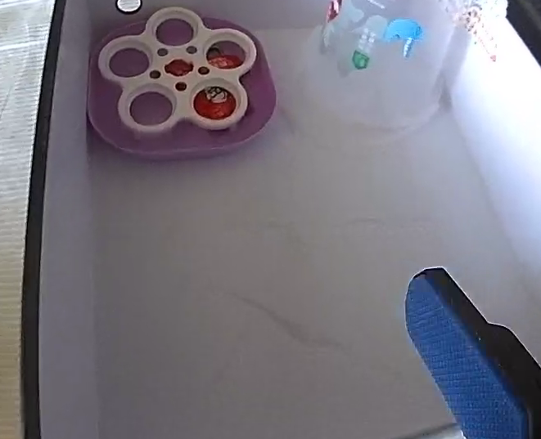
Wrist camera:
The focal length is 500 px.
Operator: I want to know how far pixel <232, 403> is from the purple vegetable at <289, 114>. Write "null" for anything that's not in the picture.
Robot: null
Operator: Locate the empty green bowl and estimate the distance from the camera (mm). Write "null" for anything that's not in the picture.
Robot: null
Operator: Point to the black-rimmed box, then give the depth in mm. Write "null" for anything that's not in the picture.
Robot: <41, 221>, 177 mm
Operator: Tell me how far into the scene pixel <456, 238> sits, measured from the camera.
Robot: ~331 mm
